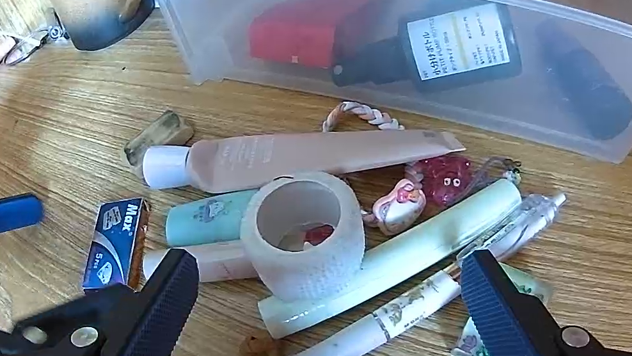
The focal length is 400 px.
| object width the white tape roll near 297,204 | 36 millimeters |
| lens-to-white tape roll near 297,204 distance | 131 millimeters |
